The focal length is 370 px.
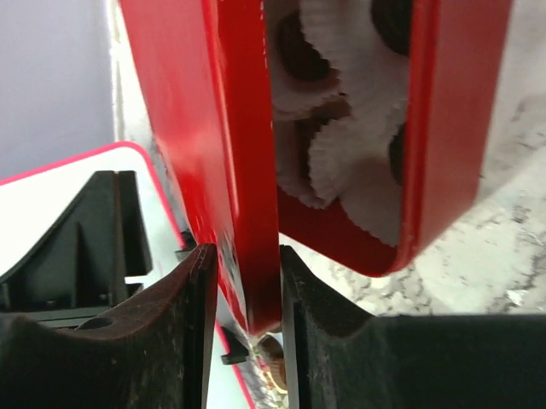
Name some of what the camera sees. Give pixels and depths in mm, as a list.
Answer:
- red lid (212, 128): 106 mm

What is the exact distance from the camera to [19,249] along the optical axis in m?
0.42

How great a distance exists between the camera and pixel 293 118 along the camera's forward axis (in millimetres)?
219

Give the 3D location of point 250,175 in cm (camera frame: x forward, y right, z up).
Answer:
(10.5, -0.6, 0.8)

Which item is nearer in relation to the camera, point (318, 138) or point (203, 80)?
point (203, 80)

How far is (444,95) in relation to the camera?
0.12m

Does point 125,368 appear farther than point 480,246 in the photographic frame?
No

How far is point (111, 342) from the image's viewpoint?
4.7 centimetres

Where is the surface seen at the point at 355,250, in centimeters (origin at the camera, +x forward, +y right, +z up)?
(16.9, 3.7, -2.1)

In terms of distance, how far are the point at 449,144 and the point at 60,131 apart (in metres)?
0.48

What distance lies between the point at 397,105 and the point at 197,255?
0.355 feet

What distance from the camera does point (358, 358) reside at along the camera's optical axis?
0.04 m

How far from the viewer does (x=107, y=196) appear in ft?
0.70

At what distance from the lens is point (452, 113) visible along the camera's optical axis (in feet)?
0.43

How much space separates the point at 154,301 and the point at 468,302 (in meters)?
0.17

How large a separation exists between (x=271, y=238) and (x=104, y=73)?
1.414 feet

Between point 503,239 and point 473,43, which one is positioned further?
point 503,239

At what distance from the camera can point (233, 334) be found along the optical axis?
1.571 ft
